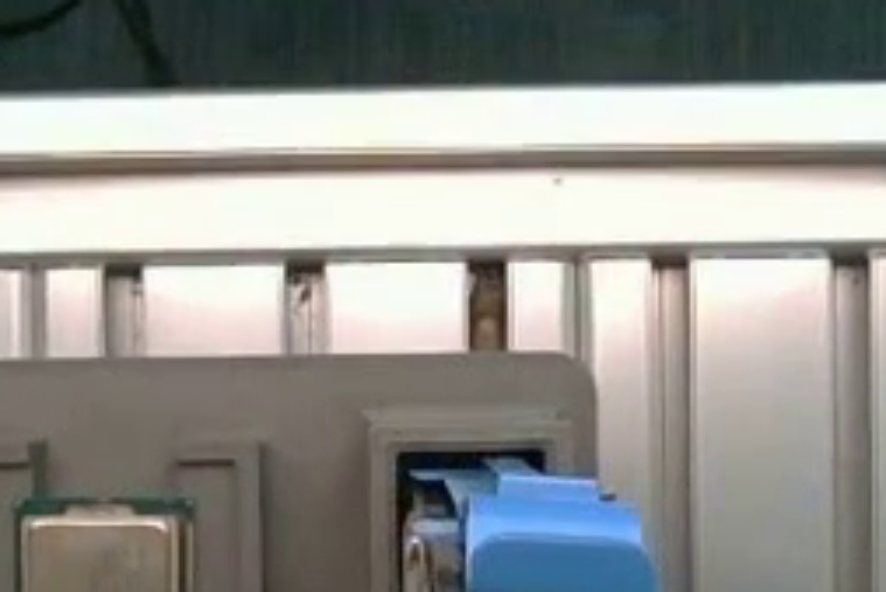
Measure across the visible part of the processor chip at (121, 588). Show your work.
True span ≈ 3.5 cm
Edge pixels: (19, 588), (190, 588)
Apparent span = 190 - 19 = 171 px
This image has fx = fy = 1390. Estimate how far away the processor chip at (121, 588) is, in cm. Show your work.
Distance from the camera = focal length × true span / apparent span = 1390 × 3.5 / 171 = 28.5 cm
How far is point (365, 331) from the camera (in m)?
0.305
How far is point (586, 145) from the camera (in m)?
0.304
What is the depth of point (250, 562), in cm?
29.1
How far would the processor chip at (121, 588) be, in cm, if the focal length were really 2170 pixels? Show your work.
Distance from the camera = focal length × true span / apparent span = 2170 × 3.5 / 171 = 44.4 cm
